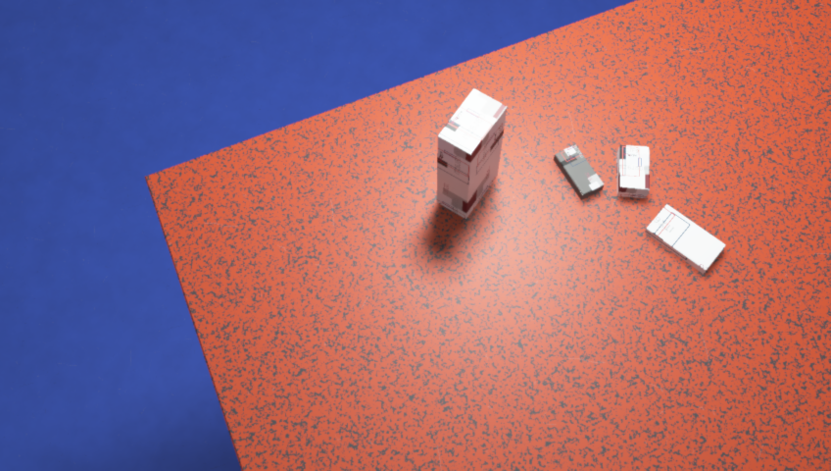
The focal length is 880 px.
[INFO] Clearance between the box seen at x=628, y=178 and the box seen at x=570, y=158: 1.6 cm
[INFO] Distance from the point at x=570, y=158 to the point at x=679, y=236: 15.0 cm
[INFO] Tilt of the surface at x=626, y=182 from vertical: 89 deg
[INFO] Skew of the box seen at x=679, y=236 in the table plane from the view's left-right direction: 41 deg
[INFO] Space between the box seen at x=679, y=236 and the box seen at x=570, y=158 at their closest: 6.7 cm
